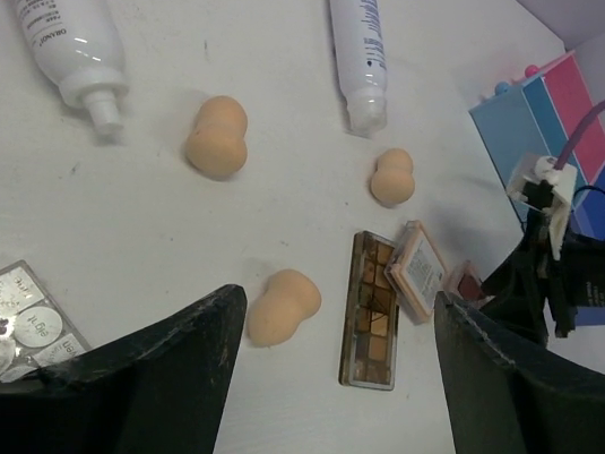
<question>If the photo were cut along a vertical line running between the long brown eyeshadow palette at (372, 310) and the white tube at (63, 14), which piece would hold the white tube at (63, 14), the left or right one?</question>
<answer>Left.</answer>
<question>Judging sizes from this photo as if everything were the same distance away, would you underestimate or overestimate the size of the long brown eyeshadow palette at (372, 310) relative to the white tube at (63, 14)?</question>
<answer>Underestimate.</answer>
